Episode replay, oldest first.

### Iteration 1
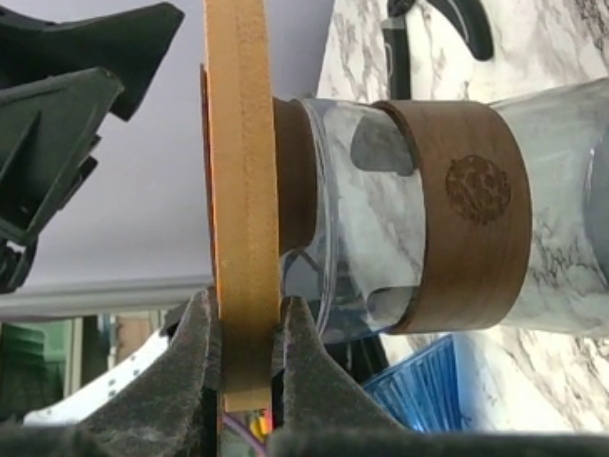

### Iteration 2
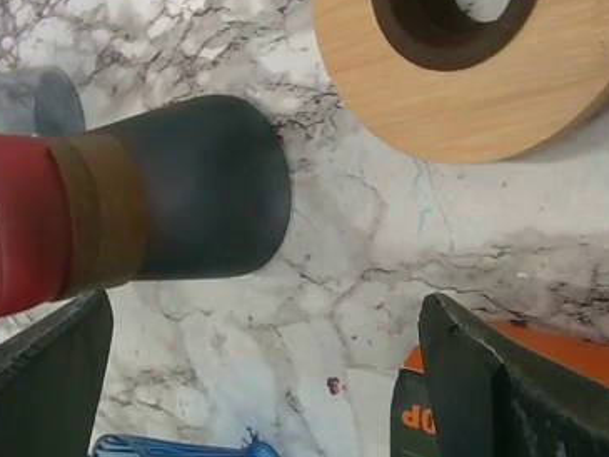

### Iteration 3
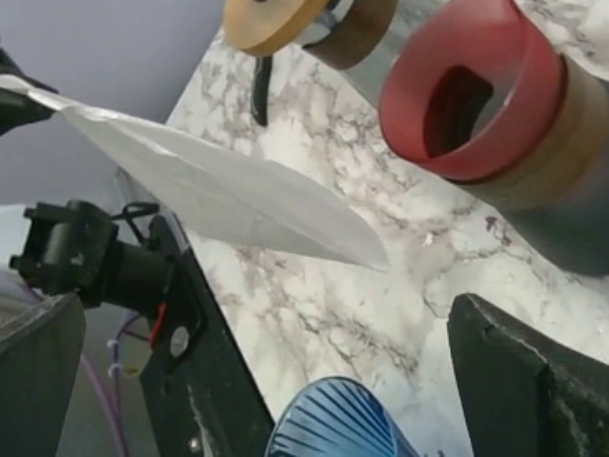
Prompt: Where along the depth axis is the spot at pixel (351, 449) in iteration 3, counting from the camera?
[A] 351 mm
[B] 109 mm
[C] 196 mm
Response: A

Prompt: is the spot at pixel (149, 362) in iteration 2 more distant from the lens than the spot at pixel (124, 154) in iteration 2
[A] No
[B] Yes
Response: B

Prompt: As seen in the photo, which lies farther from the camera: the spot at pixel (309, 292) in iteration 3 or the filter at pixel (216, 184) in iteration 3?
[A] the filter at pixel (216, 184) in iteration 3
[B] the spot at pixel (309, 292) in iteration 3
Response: B

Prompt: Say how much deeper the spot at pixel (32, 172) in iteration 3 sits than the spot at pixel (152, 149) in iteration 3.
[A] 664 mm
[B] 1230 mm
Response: A

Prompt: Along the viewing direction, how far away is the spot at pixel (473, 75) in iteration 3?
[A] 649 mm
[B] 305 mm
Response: B

